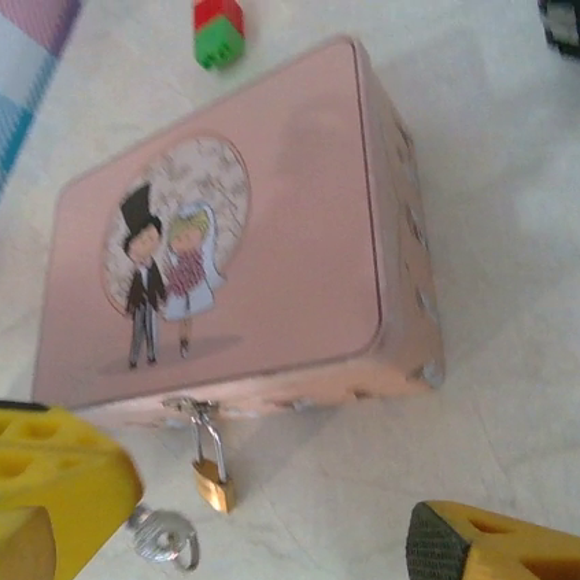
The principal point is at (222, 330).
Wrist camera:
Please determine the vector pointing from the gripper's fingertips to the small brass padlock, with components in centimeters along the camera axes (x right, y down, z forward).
(-0.8, 5.3, 23.6)
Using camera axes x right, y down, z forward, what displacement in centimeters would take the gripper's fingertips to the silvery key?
(-1.9, 2.1, 5.4)
